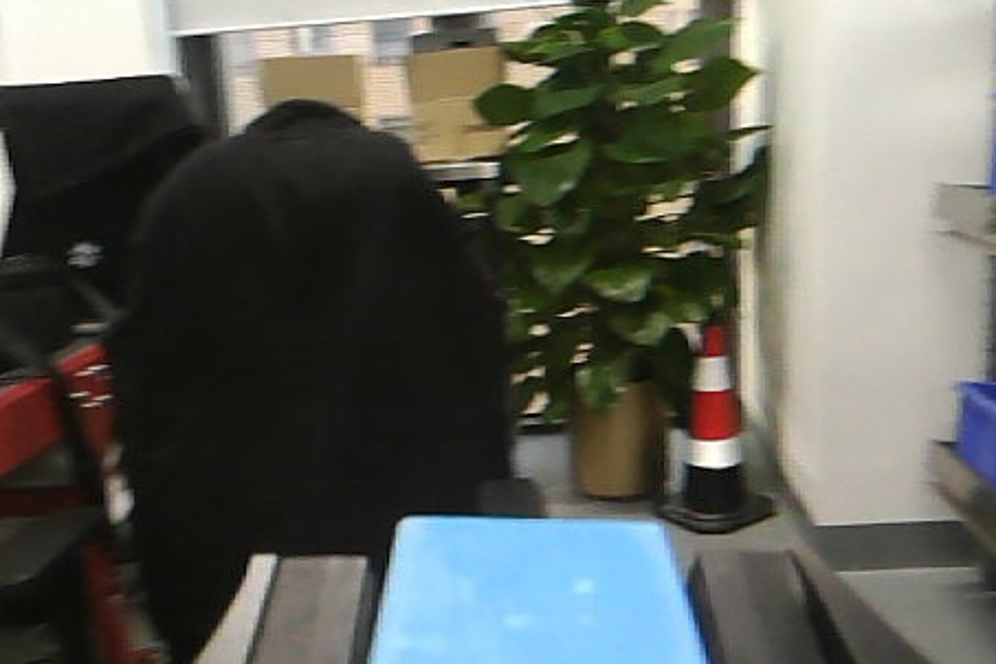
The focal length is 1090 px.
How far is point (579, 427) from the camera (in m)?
2.929
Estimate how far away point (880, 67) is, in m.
2.260
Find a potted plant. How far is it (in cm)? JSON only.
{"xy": [625, 179], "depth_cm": 275.1}
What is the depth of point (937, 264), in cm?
231.6
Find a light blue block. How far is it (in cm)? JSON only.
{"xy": [537, 647], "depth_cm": 9.2}
